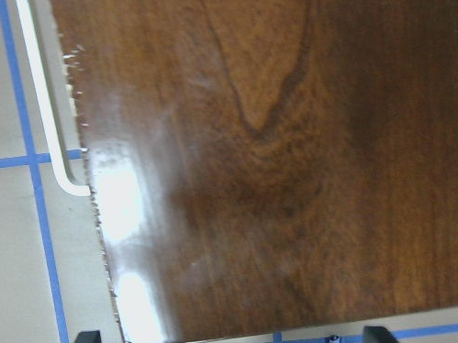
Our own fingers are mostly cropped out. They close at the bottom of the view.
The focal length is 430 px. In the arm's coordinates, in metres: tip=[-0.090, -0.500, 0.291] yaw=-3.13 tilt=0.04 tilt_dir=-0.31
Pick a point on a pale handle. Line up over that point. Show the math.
Pale handle: pixel (39, 82)
Going straight down, the gripper lands at: (223, 267)
Offset right in the picture: about -0.123 m
Offset up in the picture: about 0.116 m
Picture right, in the arm's axes = (cos(yaw), sin(yaw)) = (cos(-3.13), sin(-3.13)) = (-1.000, -0.012)
Picture up, in the arm's axes = (-sin(yaw), cos(yaw)) = (0.012, -1.000)
Move = offset right * picture right + offset up * picture up = -0.123 * (-1.000, -0.012) + 0.116 * (0.012, -1.000) = (0.124, -0.115) m
New position = tip + move = (-0.090, -0.500) + (0.124, -0.115) = (0.034, -0.615) m
Length of the move = sqrt(0.124^2 + (-0.115)^2) = 0.169 m
Lined up before the move (within 0.02 m)? 0.169 >= 0.02, so no
